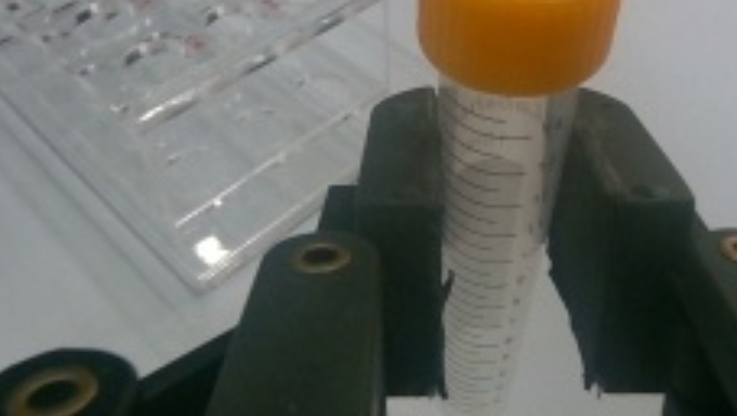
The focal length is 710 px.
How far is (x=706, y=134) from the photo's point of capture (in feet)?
0.82

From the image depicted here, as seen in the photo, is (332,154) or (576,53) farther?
(332,154)

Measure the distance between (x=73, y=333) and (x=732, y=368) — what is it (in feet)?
0.63

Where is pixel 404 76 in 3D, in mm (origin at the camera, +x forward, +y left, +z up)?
(276, -15, 52)

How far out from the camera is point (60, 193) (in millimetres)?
244

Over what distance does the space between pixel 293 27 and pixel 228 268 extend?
79 mm

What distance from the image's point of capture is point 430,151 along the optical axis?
0.08 m

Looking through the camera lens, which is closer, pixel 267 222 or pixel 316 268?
pixel 316 268

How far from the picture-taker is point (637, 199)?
7.1 centimetres

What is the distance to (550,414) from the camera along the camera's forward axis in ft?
0.62

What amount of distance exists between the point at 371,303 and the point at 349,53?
0.23 meters

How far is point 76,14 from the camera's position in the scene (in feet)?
0.58

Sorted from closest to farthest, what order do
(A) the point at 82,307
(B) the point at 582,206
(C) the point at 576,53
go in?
(C) the point at 576,53 < (B) the point at 582,206 < (A) the point at 82,307

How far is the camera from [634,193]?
72 mm

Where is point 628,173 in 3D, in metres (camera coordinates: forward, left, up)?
(0.075, -0.028, 0.004)

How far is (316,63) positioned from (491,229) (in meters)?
0.21

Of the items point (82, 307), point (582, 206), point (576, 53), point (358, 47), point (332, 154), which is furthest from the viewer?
point (358, 47)

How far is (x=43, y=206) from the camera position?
241mm

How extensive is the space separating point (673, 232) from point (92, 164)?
21.9cm

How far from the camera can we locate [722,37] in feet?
0.93

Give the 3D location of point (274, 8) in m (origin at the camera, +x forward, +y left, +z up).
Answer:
(0.189, 0.025, 0.054)

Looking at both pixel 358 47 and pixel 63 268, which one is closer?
pixel 63 268

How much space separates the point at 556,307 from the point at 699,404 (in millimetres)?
142
